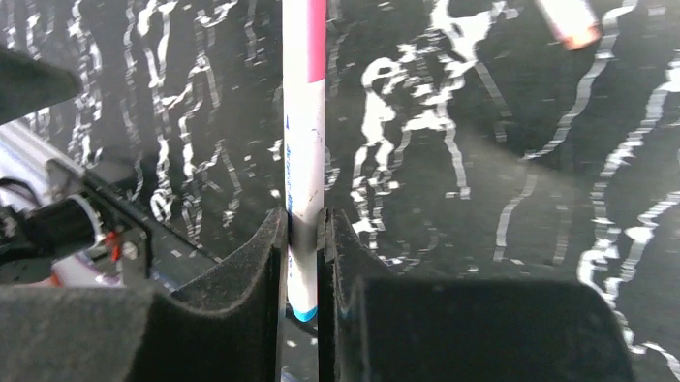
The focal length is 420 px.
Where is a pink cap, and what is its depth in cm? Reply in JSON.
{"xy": [309, 23], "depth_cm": 11.4}
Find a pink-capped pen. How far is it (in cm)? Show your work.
Location: (305, 125)
Opposite edges: (284, 144), (324, 144)
Apparent span = 324 - 284 = 40 px
Physical span ≈ 1.2 cm
Distance = focal length · physical span / apparent span = 420 · 1.2 / 40 = 12.6 cm
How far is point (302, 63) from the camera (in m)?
0.119
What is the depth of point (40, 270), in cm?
41.1
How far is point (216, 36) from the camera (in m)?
0.299
